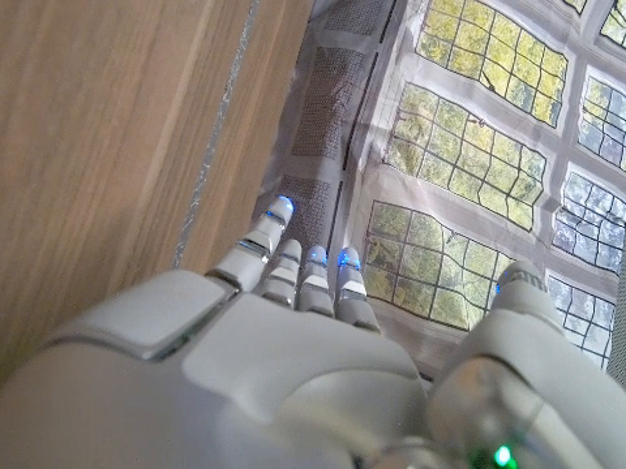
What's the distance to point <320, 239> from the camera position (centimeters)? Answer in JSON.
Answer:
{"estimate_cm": 53.6}
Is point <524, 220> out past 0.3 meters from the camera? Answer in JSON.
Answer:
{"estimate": true}
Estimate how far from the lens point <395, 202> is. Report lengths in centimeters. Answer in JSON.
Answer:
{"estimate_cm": 50.5}
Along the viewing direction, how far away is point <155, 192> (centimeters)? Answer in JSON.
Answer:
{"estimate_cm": 23.2}
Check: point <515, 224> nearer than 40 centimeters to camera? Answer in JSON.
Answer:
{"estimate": false}
